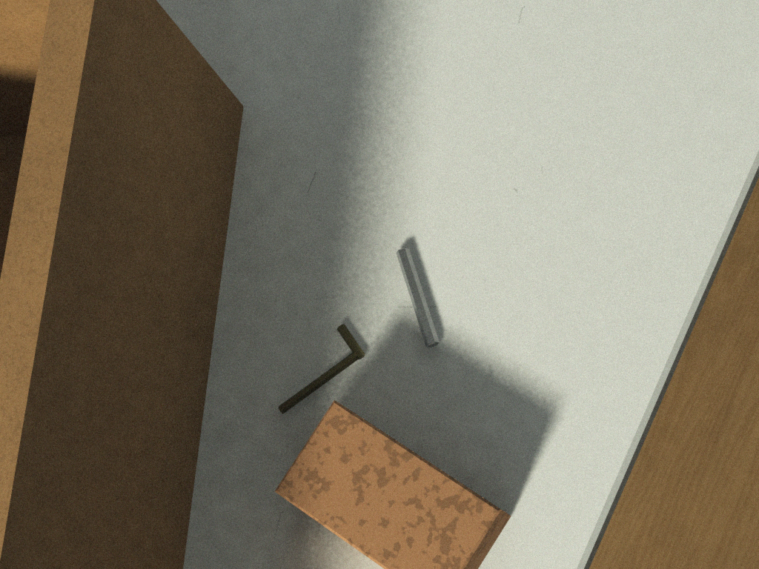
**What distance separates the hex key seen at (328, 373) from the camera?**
about 40.8 centimeters

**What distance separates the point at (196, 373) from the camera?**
about 41.0 centimeters

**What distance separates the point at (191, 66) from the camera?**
about 39.7 centimeters

